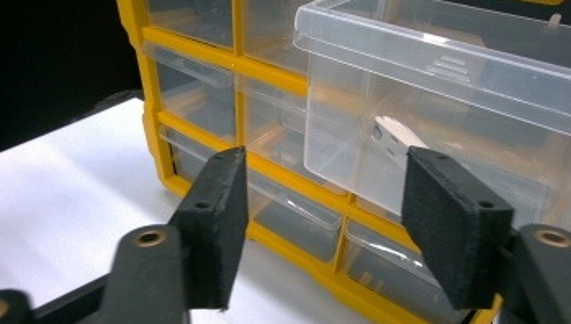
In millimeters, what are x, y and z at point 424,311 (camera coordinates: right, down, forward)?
(122, 131, 311)

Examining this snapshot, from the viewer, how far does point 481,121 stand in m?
0.201

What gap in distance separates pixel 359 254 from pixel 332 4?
0.241 metres

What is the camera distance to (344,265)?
0.345 meters

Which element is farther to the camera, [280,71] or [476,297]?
[280,71]

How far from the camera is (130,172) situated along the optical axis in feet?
1.652

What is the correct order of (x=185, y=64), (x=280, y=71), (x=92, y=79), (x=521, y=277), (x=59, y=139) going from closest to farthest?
(x=521, y=277) → (x=280, y=71) → (x=185, y=64) → (x=59, y=139) → (x=92, y=79)

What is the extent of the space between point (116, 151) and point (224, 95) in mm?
296

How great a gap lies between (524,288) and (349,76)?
4.04 inches

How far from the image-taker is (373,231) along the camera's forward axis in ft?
0.952

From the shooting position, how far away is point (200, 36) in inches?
12.38

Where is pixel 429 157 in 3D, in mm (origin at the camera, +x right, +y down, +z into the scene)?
(41, -1, 100)

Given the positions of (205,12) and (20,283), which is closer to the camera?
(205,12)

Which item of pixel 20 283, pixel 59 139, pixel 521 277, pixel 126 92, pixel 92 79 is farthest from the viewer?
pixel 126 92

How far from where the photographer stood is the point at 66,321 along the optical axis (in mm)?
65

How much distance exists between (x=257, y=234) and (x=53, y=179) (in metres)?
0.301

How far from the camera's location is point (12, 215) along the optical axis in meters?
0.433

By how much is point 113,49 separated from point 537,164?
4.917 feet

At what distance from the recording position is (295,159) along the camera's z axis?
0.315 m

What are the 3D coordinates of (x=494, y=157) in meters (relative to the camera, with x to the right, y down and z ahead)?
(0.123, -0.002, 0.204)

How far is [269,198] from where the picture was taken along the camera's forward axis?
371mm

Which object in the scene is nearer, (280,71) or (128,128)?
(280,71)

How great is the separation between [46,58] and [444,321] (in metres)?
1.392
